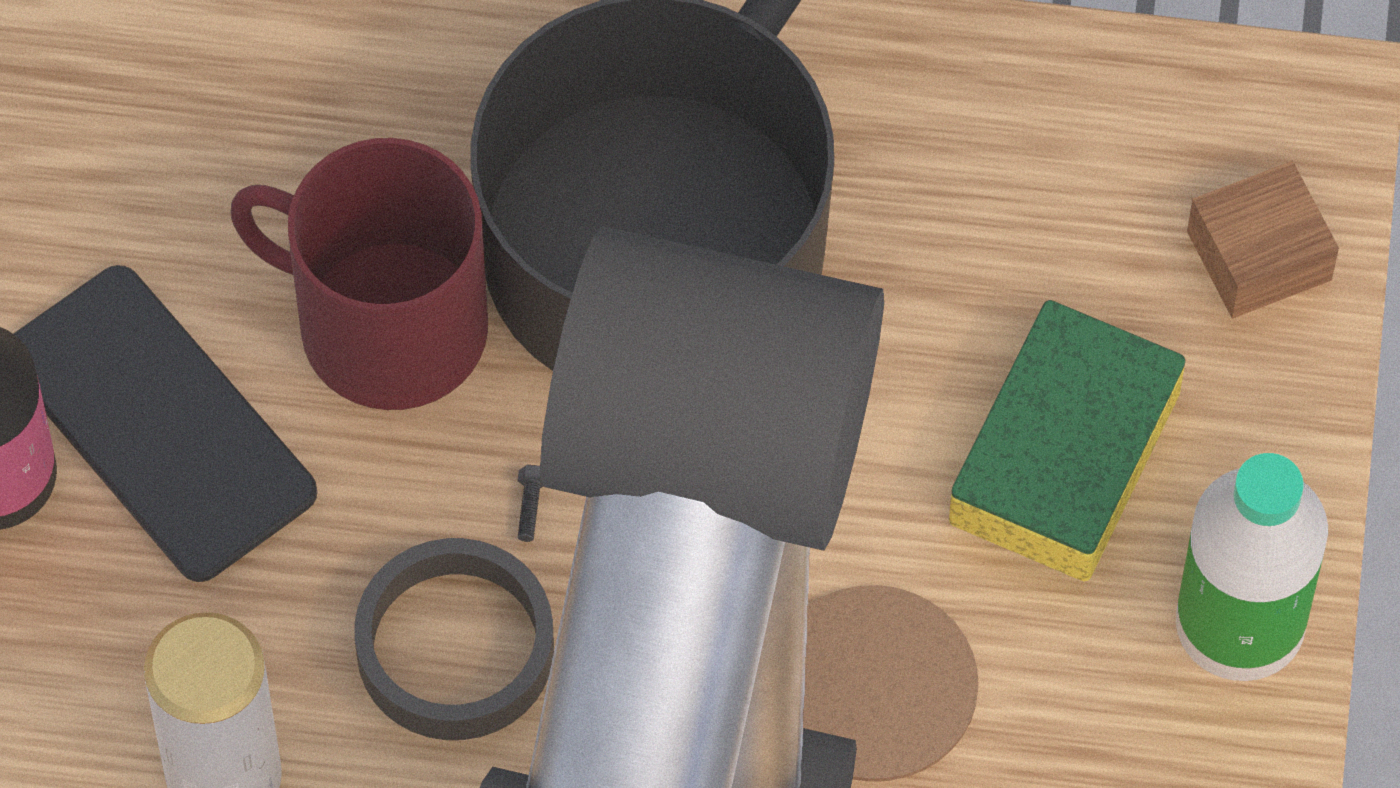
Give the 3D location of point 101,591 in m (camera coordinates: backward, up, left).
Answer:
(-2.794, -0.092, 0.279)

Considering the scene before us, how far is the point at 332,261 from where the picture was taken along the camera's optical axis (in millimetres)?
2858

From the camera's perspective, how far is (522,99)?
284.8 cm

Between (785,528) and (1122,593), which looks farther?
(1122,593)

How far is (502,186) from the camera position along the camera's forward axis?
9.457 ft

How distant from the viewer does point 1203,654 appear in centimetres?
276.6

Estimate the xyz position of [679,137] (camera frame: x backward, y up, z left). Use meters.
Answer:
(-2.894, 0.124, 0.010)

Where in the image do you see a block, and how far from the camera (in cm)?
(1262,239), 283.7 cm

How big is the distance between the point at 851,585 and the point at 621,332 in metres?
0.698

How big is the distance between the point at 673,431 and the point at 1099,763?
0.690m

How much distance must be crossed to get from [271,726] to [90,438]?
0.681 ft

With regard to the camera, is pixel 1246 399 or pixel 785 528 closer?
pixel 785 528

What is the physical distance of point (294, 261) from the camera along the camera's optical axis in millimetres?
2757

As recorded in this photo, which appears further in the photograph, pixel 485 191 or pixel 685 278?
pixel 485 191

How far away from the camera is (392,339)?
276.7 cm

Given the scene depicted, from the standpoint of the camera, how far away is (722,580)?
7.038ft

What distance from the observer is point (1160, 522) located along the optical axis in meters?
2.811

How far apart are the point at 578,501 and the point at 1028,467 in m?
0.213
